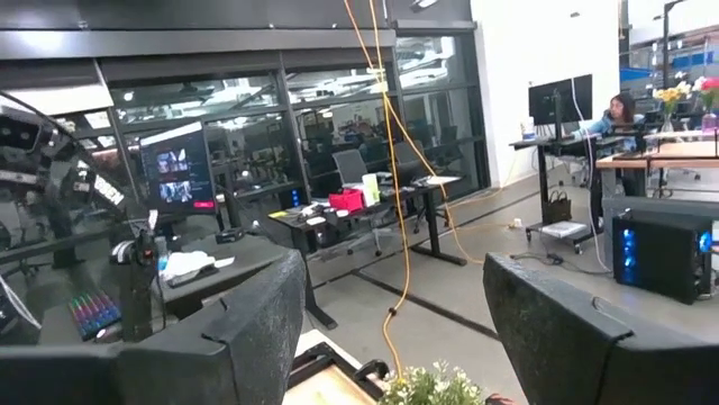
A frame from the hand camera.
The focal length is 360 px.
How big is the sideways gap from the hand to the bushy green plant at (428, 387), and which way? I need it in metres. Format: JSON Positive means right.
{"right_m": 0.067}
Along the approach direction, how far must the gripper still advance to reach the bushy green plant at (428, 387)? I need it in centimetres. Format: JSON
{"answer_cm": 25.2}
